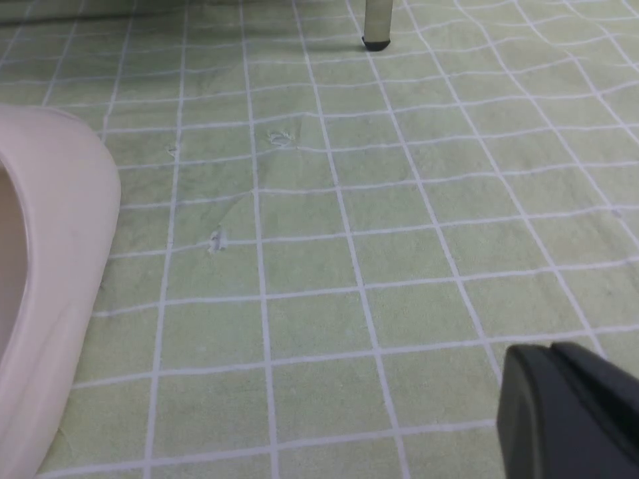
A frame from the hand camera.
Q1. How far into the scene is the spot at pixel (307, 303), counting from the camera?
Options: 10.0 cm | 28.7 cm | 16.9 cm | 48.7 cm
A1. 28.7 cm

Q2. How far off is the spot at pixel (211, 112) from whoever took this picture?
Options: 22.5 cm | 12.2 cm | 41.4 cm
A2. 41.4 cm

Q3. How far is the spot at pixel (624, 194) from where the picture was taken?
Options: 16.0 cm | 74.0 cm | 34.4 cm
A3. 34.4 cm

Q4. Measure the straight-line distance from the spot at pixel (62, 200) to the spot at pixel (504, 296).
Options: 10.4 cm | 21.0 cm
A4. 21.0 cm

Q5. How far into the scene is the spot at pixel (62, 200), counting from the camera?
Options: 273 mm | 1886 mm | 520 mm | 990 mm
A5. 273 mm

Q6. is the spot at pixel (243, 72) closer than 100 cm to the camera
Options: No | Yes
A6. Yes

